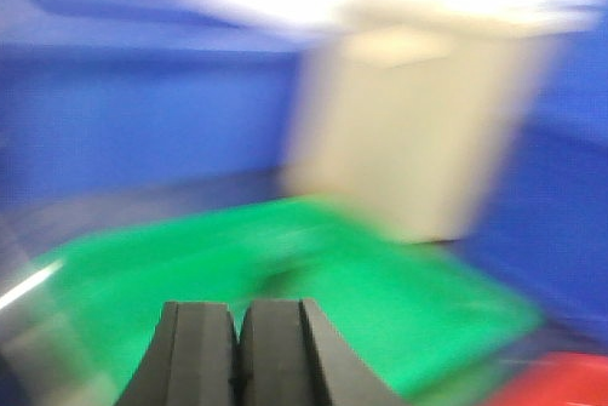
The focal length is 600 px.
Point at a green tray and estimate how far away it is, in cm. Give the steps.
Position in the image: (419, 314)
Endpoints: (28, 294), (523, 302)
Span in the image = sqrt((523 - 28)^2 + (302 - 294)^2) = 495 px
Physical span ≈ 43.6 cm
Distance = focal length * physical span / span in the image = 600 * 43.6 / 495 = 52.8 cm
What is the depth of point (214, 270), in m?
0.523
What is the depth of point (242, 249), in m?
0.568
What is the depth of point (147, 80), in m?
0.633
